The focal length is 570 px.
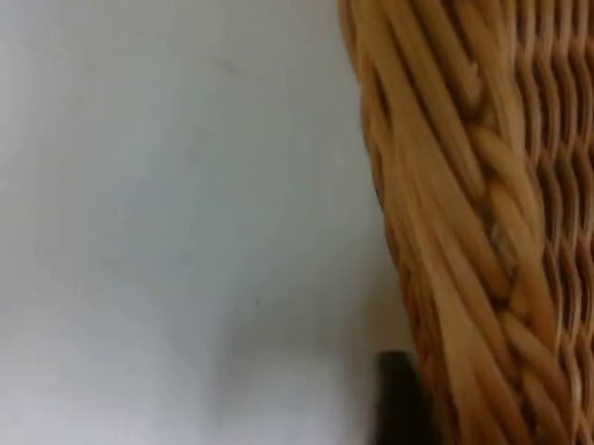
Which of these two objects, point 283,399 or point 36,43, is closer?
point 36,43

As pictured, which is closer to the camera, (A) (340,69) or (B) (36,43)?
(B) (36,43)

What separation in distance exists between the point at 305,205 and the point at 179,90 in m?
0.039

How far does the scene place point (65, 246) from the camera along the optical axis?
11.8cm

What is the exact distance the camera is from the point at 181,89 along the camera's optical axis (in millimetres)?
125

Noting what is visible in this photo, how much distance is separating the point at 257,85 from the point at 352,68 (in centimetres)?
2.4

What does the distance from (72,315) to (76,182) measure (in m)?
0.028

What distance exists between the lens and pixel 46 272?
0.383 feet

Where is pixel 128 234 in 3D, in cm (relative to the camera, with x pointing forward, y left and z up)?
(12.2, 3.7, 0.0)

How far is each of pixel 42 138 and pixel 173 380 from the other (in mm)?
58

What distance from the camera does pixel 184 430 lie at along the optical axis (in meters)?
0.128

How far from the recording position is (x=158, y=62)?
0.403 feet

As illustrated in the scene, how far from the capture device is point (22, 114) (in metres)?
0.114

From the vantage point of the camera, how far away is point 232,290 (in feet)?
0.428

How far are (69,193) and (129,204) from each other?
1.2cm

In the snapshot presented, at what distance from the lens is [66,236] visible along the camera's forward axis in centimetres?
11.8

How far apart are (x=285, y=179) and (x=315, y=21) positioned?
0.124 feet

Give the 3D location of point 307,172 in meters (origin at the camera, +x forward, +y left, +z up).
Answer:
(0.136, -0.002, 0.014)

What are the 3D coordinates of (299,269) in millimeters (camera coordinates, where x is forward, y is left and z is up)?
(136, 0, -9)

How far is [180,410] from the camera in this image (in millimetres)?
128
